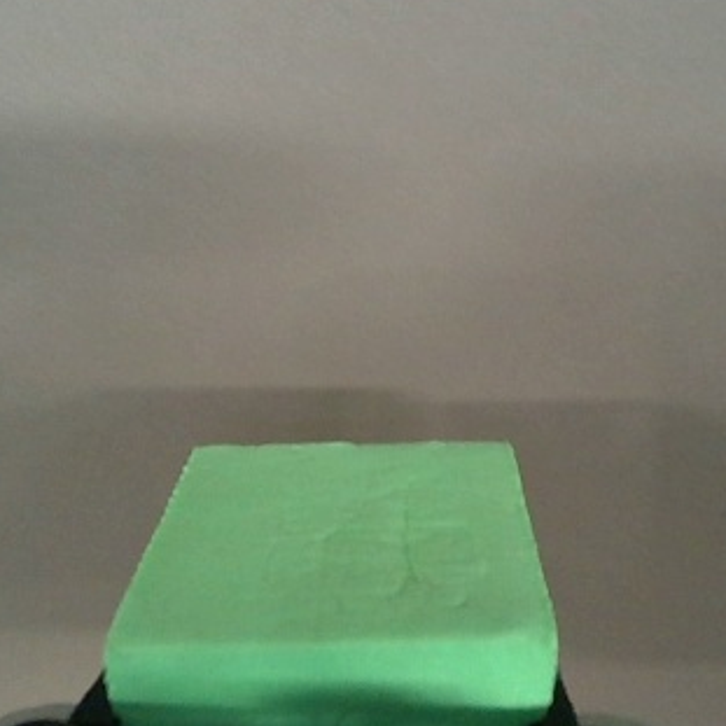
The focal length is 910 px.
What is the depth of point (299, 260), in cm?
20.9
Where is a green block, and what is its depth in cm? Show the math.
Position in the image: (330, 652)
Edge pixels: (106, 671), (554, 671)
Span in pixels = 554 - 106 = 448 px
True span ~ 6.0 cm
Depth = focal length * true span / span in pixels = 910 * 6.0 / 448 = 12.2 cm
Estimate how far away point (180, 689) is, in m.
0.12
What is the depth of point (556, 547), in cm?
23.3
